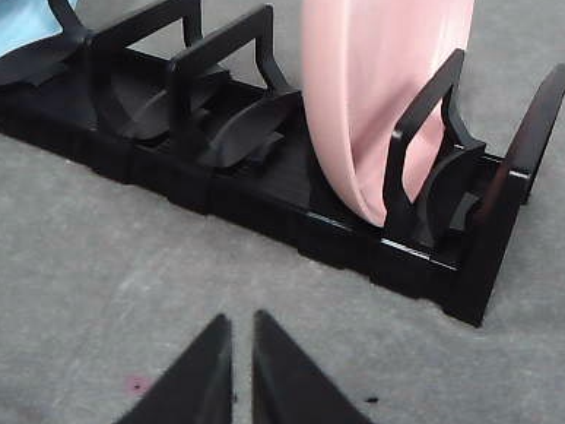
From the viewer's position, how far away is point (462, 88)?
48.5 cm

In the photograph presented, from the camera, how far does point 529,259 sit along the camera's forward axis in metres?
0.335

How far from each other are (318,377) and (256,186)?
232 mm

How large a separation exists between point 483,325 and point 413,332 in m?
0.033

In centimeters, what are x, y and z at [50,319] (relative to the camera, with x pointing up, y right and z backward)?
(-4.5, -9.7, -27.5)

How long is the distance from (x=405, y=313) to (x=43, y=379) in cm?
15.3

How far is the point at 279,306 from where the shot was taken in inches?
11.55

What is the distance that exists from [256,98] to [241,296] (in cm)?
16.0

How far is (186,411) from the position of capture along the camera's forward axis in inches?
3.44

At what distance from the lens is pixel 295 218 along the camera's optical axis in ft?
1.035

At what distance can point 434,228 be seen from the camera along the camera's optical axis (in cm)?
31.0

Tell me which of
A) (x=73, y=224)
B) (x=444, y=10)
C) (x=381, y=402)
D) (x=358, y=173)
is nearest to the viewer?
(x=381, y=402)

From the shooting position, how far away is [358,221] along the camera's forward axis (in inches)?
12.07

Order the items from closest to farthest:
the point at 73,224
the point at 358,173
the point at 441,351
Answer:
the point at 441,351 < the point at 358,173 < the point at 73,224

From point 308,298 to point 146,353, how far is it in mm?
76

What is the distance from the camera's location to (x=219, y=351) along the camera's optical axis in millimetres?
107

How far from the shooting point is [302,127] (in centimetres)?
39.9

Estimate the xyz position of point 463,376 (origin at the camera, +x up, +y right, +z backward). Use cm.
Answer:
(-6.5, 7.2, -27.3)

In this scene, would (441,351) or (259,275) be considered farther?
(259,275)

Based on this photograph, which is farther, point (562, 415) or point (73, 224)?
point (73, 224)

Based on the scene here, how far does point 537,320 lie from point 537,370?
0.029m

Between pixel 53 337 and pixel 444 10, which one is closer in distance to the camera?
pixel 53 337

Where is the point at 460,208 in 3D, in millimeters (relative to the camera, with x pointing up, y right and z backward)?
(2, 91, -344)
